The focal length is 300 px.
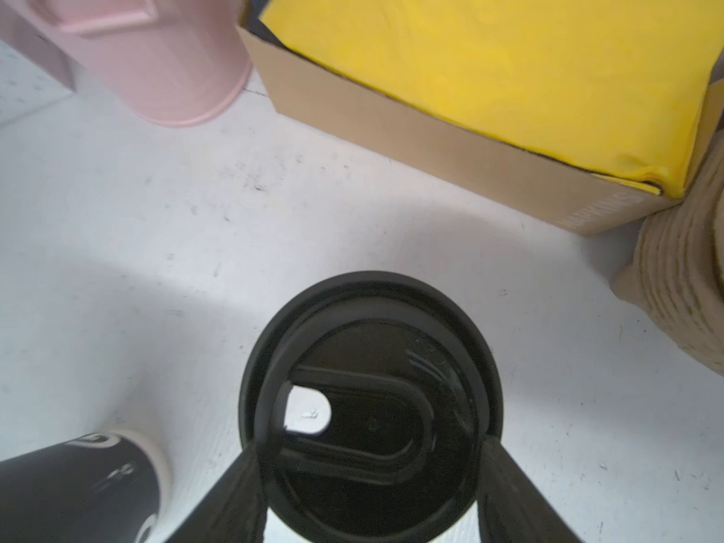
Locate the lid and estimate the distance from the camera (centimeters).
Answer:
[370, 404], 9.3 centimeters

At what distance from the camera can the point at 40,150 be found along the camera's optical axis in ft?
0.636

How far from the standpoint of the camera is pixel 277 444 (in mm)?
91

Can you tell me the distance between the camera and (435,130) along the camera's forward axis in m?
0.146

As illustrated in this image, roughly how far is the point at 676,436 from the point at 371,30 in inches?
10.25

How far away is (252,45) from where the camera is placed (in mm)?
142

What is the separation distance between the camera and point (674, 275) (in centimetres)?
12.6

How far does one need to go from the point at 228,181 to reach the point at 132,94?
0.059 metres

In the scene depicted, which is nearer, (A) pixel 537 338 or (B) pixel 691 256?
(B) pixel 691 256

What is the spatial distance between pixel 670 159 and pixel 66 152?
325mm

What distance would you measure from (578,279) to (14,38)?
329 mm

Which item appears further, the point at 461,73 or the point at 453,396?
the point at 461,73

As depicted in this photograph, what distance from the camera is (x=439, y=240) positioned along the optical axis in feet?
0.602

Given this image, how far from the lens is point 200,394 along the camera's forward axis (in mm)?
174

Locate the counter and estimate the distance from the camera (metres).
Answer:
[89, 282], 0.183 metres

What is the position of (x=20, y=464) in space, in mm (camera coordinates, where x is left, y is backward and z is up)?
(137, -119, -72)

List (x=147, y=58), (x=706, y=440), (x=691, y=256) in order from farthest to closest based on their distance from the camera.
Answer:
(x=706, y=440), (x=147, y=58), (x=691, y=256)

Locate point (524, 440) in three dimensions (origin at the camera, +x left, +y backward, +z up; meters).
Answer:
(-0.091, -0.169, -0.090)

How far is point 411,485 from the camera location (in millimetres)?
89
